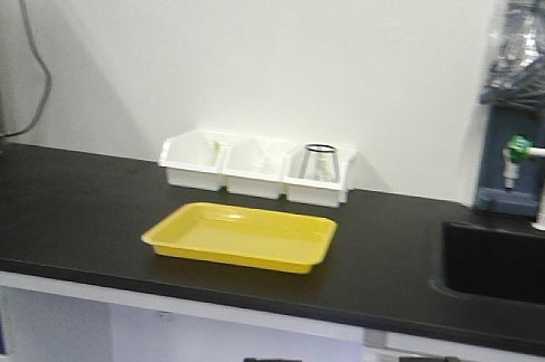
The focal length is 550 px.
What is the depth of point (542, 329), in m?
0.90
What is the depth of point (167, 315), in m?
1.39
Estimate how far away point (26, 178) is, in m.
1.39
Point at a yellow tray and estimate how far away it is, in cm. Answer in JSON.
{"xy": [205, 231], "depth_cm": 115.1}
